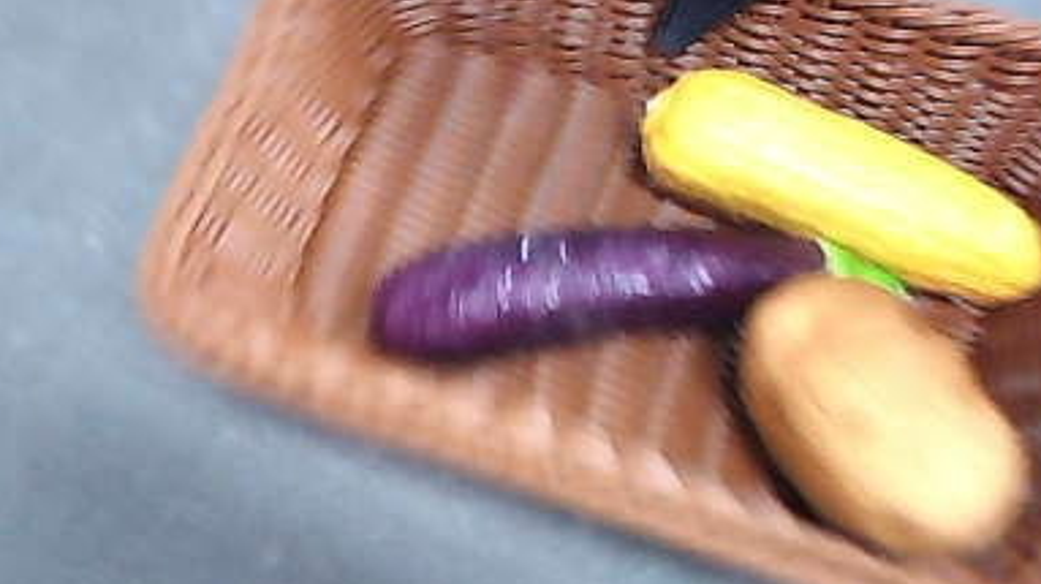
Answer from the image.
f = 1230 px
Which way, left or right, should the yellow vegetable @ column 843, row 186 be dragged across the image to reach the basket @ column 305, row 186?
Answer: Left.
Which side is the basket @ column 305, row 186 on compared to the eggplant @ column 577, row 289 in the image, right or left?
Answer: Left.
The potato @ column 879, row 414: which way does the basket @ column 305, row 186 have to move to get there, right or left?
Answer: Right.
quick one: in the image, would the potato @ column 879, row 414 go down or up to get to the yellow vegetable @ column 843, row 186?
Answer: Up.
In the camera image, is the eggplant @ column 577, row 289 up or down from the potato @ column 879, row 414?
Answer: Up.
